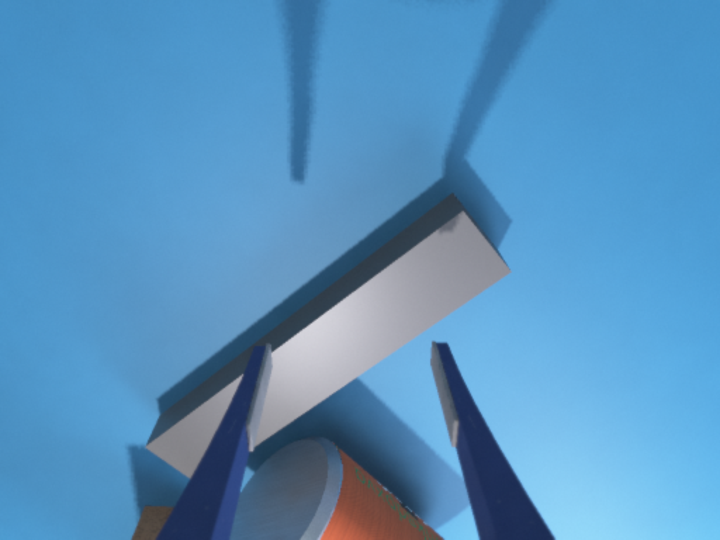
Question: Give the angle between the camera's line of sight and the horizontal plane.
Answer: About 63°.

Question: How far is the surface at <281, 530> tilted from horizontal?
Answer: About 90°.

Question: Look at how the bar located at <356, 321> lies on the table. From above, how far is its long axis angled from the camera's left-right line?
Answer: About 40°.

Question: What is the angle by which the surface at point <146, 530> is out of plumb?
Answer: About 0°.

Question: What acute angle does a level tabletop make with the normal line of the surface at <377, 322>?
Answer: About 90°.

